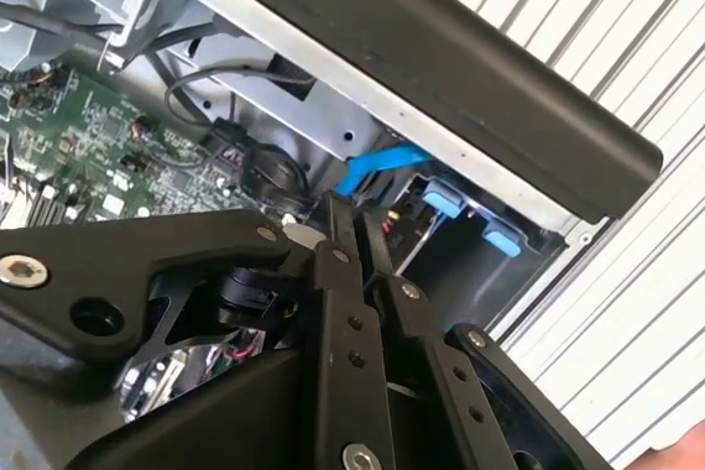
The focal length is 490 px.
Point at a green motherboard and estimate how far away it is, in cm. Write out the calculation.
Location: (81, 142)
Opposite edges: (52, 199), (117, 94)
Size in pixels = sqrt((117 - 52)**2 + (199 - 94)**2) = 123 px
True size ~ 8.9 cm
Distance = focal length * true size / size in pixels = 490 * 8.9 / 123 = 35.5 cm
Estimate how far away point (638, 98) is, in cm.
31.9
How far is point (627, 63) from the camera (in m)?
0.310
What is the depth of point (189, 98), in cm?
34.3
